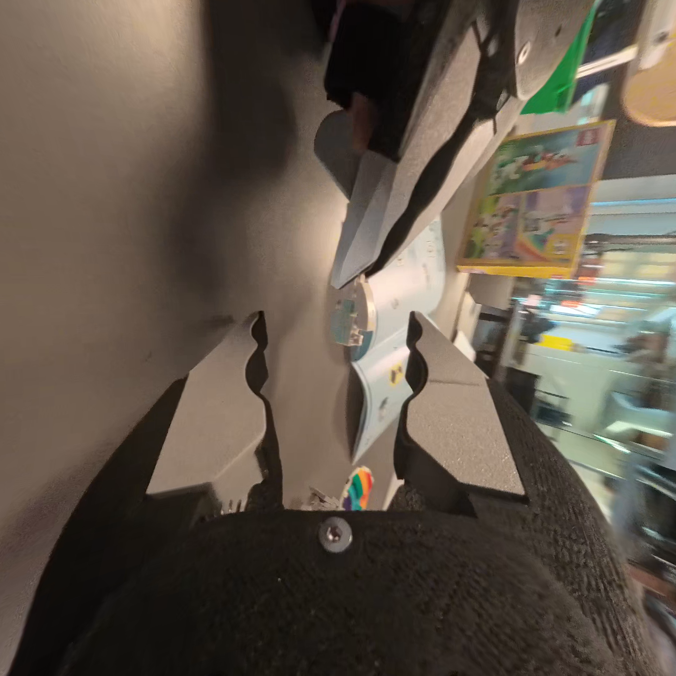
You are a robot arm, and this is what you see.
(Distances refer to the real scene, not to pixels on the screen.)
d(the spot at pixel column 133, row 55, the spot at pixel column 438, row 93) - 10 cm
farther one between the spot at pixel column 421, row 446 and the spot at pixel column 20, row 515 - the spot at pixel column 20, row 515
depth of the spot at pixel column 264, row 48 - 13 cm
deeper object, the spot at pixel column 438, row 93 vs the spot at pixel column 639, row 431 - the spot at pixel column 639, row 431
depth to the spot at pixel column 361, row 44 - 10 cm
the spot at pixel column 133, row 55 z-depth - 10 cm
